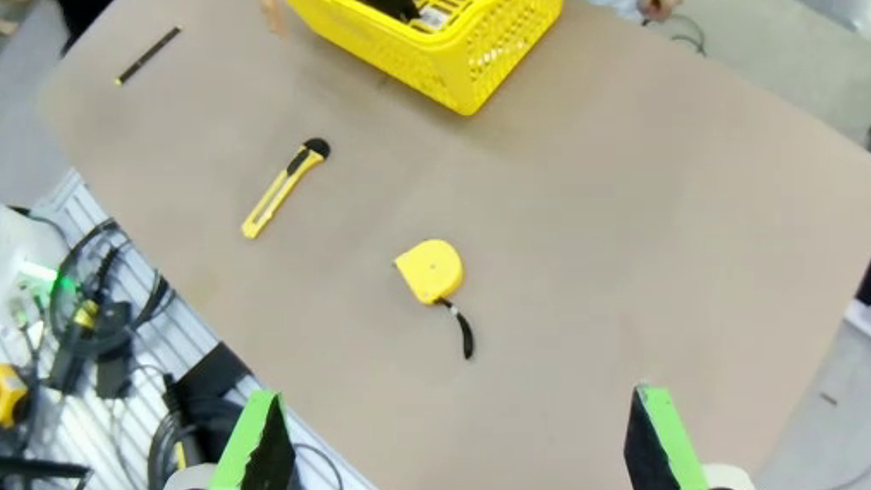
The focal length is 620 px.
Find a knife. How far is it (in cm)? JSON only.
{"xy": [284, 186], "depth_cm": 71.7}
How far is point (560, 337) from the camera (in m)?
0.592
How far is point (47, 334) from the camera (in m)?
0.852
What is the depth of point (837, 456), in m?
1.271
